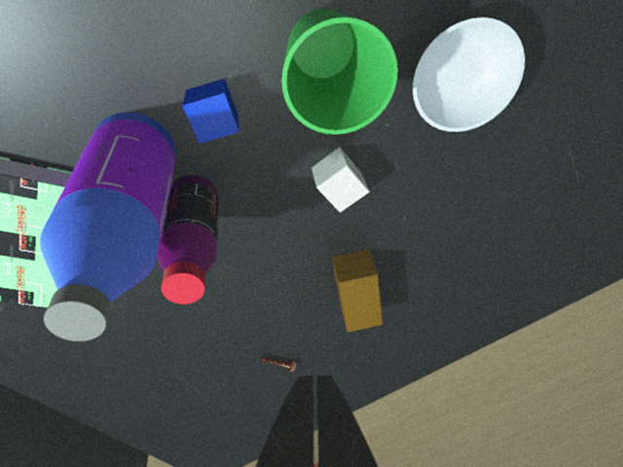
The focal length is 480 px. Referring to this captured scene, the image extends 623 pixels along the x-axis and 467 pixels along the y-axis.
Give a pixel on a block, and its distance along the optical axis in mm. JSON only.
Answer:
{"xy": [340, 180], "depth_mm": 408}

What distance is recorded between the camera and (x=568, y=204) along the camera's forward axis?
19.99 inches

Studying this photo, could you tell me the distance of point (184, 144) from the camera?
0.41 meters

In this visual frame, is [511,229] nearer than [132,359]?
Yes

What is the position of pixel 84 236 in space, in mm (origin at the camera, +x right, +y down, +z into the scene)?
(-128, 2, 269)

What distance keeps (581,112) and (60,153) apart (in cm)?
46.4

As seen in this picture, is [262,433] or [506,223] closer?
[506,223]

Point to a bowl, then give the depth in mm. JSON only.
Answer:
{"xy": [468, 74], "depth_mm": 401}

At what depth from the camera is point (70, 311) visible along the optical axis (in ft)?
0.81

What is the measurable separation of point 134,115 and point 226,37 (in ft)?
0.32

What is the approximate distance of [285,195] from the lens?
0.45 metres

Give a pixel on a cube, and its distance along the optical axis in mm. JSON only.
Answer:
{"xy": [211, 111], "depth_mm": 361}

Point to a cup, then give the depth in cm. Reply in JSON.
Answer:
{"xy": [337, 72], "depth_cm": 38.5}

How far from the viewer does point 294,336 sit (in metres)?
0.57

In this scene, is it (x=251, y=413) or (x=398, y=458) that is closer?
(x=251, y=413)

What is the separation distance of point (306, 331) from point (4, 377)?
0.35 metres

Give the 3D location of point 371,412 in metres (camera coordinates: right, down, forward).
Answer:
(0.241, 0.718, 1.916)

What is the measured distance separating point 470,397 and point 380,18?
1887 mm

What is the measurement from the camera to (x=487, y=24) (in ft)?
1.18

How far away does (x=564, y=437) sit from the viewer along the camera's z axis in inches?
89.40

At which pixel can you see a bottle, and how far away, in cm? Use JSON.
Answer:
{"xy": [107, 223], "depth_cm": 27.6}

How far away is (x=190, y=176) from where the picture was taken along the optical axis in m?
0.42

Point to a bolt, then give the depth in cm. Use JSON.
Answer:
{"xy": [289, 364], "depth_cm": 59.4}
